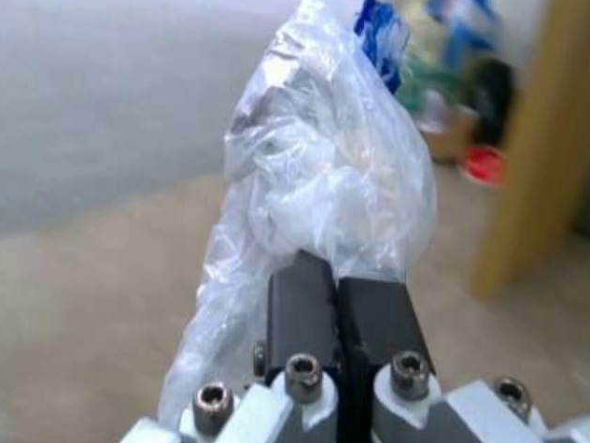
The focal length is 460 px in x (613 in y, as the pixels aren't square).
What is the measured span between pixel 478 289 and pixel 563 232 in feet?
1.078

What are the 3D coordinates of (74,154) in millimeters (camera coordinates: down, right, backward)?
(-119, -529, -1078)

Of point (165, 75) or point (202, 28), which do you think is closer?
point (165, 75)

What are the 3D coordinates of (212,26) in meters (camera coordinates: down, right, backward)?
(-0.678, -0.388, -2.143)

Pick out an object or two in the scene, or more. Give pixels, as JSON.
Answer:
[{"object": "crumpled clear plastic wrapper", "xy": [333, 155]}]

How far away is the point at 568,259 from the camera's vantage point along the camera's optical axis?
3.078 ft

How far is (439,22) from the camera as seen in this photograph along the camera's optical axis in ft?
4.194

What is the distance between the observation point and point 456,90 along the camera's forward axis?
127.2cm

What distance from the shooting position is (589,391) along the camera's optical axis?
0.667m

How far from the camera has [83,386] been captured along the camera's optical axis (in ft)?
1.926

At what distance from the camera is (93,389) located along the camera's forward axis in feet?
1.922

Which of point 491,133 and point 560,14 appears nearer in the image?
point 560,14

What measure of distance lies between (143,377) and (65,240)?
13.01 inches

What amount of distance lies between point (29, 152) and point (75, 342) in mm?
582

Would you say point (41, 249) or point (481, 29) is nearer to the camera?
point (41, 249)

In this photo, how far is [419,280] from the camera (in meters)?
0.834

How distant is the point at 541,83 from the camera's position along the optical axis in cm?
67.8

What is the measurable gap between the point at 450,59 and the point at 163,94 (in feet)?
2.779
